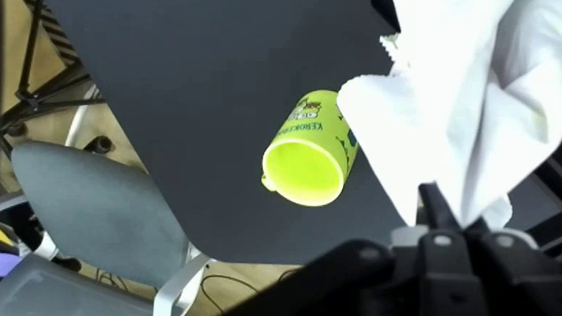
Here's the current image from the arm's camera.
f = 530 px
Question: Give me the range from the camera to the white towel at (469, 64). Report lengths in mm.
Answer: roughly 152 mm

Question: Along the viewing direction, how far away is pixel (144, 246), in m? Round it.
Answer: roughly 1.56 m

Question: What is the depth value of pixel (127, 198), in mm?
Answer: roughly 1439 mm

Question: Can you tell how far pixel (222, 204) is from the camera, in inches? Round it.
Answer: roughly 31 in

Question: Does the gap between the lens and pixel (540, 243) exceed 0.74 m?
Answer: nope

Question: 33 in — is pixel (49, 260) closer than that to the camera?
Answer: nope

